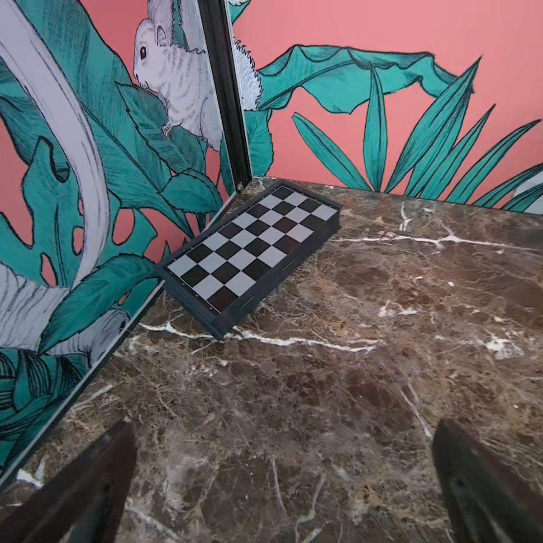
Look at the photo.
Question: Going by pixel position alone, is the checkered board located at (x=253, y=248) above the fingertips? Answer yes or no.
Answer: yes

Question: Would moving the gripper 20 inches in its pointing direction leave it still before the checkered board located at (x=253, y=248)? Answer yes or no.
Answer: no

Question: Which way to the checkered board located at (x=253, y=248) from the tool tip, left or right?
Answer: left

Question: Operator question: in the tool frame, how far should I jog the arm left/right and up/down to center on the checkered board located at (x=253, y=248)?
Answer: left 1.4 inches / down 3.0 inches

